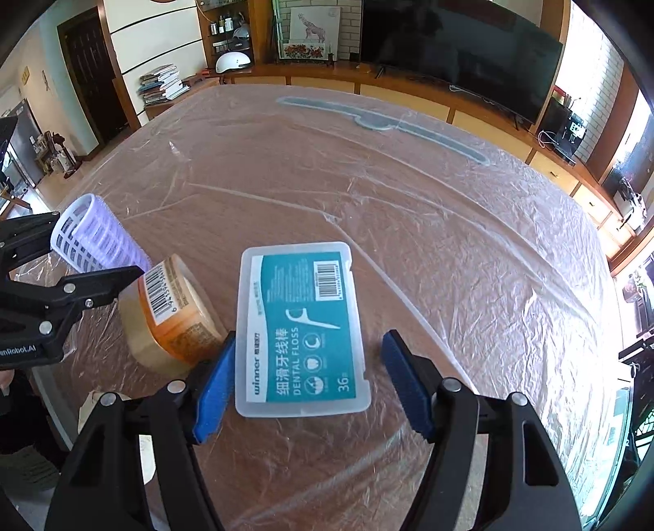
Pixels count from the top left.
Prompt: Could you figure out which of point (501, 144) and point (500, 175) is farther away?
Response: Point (501, 144).

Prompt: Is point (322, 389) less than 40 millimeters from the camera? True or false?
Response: False.

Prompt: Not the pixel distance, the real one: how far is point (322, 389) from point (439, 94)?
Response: 1635 millimeters.

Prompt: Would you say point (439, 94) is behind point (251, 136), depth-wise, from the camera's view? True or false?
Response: True.

